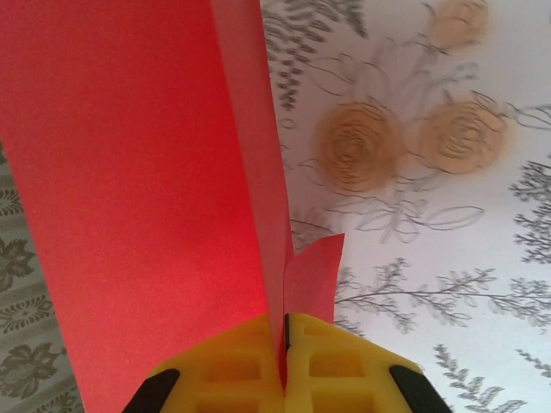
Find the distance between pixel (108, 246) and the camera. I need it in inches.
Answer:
Roughly 6.3 inches from the viewpoint.
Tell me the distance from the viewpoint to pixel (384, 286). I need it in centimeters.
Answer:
Roughly 15.1 centimeters from the viewpoint.
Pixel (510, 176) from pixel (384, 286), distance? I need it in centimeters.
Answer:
roughly 6.7 centimeters
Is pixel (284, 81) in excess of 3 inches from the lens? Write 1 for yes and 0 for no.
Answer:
1
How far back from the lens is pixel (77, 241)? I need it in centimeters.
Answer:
16.0 centimeters from the camera.
